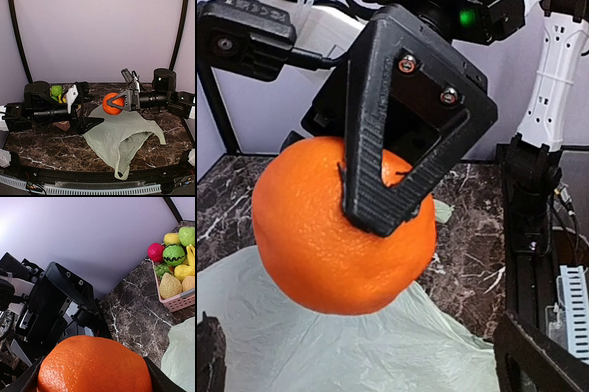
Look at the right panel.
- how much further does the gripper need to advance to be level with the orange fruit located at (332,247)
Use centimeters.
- 1.7 centimeters
